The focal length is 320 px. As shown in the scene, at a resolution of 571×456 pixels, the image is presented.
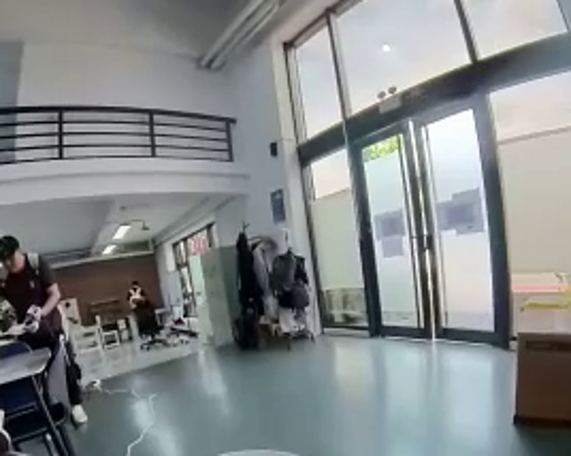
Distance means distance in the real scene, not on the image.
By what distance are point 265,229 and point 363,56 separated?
2.60 m

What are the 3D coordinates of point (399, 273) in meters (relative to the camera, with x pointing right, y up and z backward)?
(1.238, -0.467, -3.358)

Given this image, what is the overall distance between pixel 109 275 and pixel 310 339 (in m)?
5.49

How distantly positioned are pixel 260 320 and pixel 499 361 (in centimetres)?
296.3

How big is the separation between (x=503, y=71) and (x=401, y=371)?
9.197 ft

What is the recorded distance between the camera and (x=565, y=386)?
108.9 cm

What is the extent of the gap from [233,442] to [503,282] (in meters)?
2.54

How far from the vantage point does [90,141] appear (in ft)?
13.54

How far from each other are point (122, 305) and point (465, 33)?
7730 mm

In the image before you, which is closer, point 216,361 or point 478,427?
point 478,427

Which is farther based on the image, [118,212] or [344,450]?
[118,212]

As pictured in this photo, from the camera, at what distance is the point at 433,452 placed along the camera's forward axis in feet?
3.84

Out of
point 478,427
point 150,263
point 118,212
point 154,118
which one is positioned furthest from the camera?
point 150,263

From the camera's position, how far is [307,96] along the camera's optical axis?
4.60 m

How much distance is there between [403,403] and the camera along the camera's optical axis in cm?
173.9

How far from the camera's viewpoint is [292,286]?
3.78 m

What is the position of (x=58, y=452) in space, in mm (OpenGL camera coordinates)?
(-1164, -1002, -1172)

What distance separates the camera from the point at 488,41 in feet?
8.55

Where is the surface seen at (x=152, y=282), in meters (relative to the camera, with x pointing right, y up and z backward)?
(-3.104, -1.149, -7.264)

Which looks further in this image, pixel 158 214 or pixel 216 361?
pixel 158 214

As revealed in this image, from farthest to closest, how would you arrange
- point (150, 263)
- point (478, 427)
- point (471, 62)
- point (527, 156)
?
point (150, 263) → point (471, 62) → point (527, 156) → point (478, 427)

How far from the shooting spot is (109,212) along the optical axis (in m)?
5.05

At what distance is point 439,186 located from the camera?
3.06 m
